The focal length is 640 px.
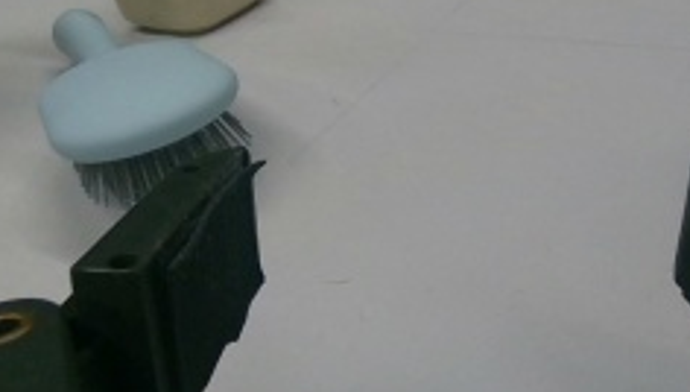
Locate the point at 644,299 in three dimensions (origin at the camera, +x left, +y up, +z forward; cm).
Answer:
(-8.4, -2.9, 16.9)

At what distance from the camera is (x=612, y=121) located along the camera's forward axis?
0.242m

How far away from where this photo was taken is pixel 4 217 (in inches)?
10.72

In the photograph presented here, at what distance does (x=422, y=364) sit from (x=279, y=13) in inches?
11.85

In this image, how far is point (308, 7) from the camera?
41.5cm

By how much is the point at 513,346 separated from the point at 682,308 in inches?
1.87

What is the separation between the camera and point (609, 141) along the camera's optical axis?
232 millimetres

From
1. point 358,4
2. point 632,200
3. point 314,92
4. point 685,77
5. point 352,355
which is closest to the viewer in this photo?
point 352,355

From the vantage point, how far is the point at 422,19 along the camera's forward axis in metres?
0.363

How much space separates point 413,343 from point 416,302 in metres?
0.015

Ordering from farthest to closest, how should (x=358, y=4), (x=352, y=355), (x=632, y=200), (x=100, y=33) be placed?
(x=358, y=4), (x=100, y=33), (x=632, y=200), (x=352, y=355)

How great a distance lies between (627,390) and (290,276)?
10.6 centimetres

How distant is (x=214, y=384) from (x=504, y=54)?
21.0 cm

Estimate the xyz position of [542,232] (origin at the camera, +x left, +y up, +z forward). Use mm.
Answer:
(-64, -12, 200)

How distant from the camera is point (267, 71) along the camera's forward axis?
343 mm

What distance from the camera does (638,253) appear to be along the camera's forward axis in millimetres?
183

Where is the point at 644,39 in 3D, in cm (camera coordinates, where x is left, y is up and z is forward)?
(-14.6, 7.6, 29.2)

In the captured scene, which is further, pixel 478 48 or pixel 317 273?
pixel 478 48

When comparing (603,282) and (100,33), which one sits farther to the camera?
(100,33)

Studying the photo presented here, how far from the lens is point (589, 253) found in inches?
7.40

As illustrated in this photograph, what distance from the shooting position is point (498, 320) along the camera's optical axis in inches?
6.90

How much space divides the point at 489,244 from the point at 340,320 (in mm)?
53

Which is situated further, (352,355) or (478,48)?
(478,48)
